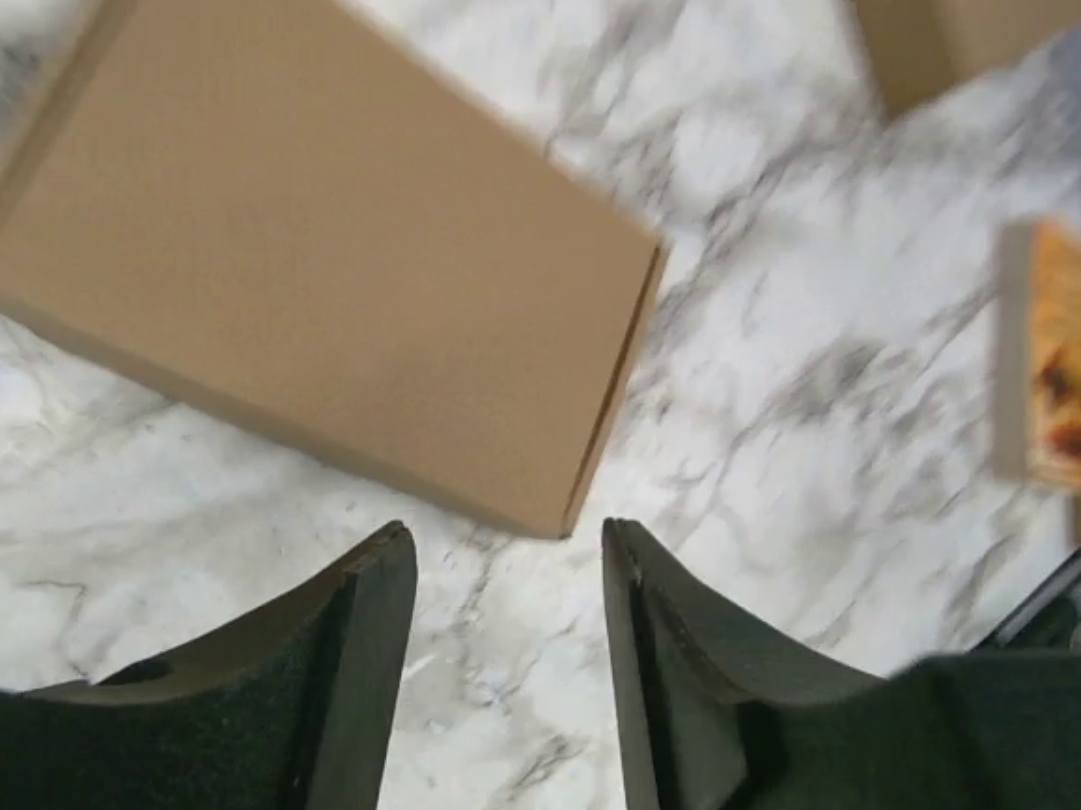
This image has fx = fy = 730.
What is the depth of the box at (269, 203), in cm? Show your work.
Real size ≈ 20.1 cm
Endpoints: (38, 97), (628, 369)
Size in pixels = √((628 − 38)² + (369 − 97)²) = 650 px
Depth = focal length × real size ÷ size in pixels = 730 × 20.1 ÷ 650 = 22.6 cm
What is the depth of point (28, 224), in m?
0.187
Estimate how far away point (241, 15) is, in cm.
21.5
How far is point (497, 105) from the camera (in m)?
0.296
